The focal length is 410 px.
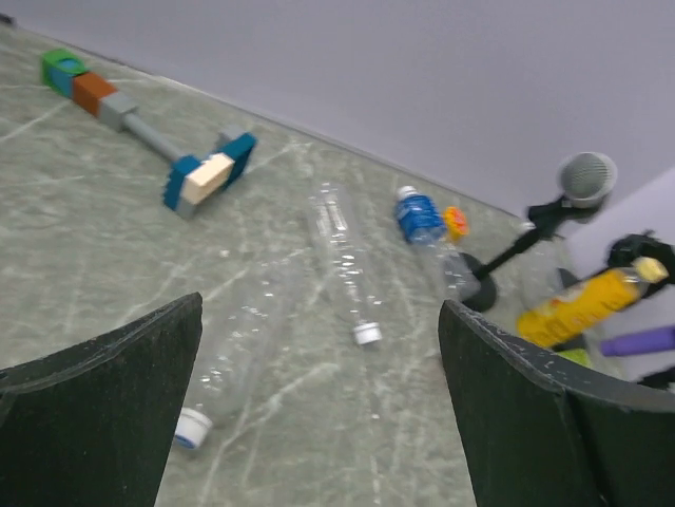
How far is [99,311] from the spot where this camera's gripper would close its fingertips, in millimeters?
325

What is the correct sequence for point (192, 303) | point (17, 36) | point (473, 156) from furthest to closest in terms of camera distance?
point (473, 156) > point (17, 36) > point (192, 303)

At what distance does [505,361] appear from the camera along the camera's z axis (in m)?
0.09

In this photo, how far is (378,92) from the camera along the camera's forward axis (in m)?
0.67

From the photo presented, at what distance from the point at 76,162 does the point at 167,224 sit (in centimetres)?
12.2

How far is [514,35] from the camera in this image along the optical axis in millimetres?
596

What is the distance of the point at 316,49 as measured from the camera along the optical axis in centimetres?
60.1

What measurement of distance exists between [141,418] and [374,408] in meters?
0.40

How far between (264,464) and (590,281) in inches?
20.45

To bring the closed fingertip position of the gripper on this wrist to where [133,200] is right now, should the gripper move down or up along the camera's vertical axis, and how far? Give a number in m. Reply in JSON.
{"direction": "up", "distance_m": 0.082}

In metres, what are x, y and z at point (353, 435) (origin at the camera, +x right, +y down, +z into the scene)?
(0.019, 0.193, 0.442)

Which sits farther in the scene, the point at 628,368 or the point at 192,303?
the point at 628,368

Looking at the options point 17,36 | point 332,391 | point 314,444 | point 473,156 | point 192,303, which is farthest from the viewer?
point 473,156

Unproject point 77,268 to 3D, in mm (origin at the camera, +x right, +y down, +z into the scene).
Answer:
(-252, 12, 399)

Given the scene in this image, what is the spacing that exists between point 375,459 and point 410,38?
559mm

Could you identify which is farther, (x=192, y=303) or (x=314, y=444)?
(x=314, y=444)

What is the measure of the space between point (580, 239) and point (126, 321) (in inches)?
38.77

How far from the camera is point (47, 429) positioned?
7.1cm

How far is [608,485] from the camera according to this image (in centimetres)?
6.0

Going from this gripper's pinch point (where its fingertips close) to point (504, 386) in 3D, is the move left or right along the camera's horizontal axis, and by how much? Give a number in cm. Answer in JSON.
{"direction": "right", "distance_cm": 4.3}

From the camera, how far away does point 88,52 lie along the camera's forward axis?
22.54 inches

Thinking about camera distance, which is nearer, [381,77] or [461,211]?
[381,77]

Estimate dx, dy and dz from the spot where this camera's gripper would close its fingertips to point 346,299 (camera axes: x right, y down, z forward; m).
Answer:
(0.019, 0.039, 0.395)

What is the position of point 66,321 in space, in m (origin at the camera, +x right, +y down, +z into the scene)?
(-0.243, 0.059, 0.369)

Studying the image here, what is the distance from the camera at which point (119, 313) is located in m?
0.40

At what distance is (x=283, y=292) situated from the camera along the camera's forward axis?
501 millimetres

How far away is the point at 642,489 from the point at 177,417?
0.12m
